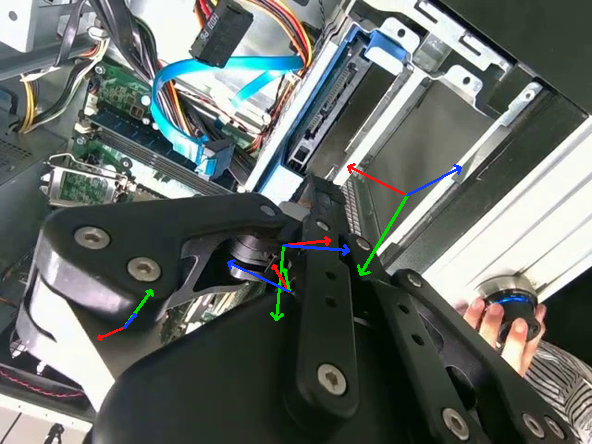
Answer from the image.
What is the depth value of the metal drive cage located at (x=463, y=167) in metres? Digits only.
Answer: 0.17
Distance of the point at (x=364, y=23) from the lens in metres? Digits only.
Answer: 0.15
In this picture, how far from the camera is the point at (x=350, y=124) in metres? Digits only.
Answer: 0.18
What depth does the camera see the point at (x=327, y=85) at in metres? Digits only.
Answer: 0.18
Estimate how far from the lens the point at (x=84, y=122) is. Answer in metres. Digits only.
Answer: 0.31
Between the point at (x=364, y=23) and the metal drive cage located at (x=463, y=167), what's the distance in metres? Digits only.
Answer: 0.08
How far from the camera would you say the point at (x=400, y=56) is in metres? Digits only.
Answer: 0.15
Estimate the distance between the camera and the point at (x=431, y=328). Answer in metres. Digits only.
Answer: 0.11
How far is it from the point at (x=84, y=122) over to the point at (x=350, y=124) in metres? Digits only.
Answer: 0.25
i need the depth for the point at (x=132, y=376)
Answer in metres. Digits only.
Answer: 0.06
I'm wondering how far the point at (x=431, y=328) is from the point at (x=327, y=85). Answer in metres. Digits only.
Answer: 0.12
